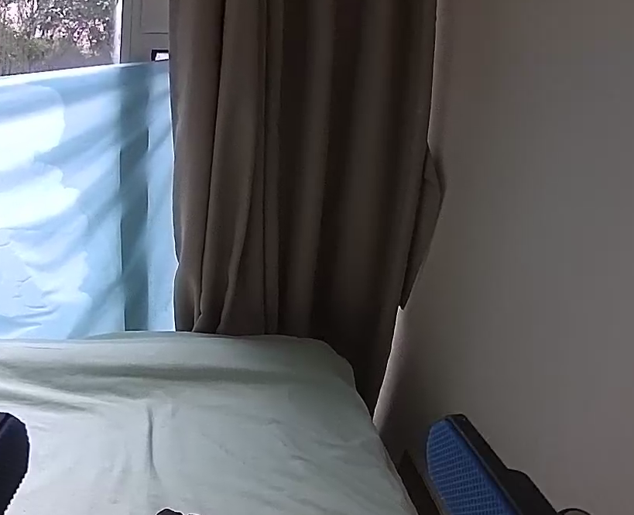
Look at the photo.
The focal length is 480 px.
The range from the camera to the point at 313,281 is 44 inches.
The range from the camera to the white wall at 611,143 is 21 inches.
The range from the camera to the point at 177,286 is 39 inches.
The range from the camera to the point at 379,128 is 37 inches.
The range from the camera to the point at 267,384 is 35 inches.
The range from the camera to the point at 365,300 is 43 inches.
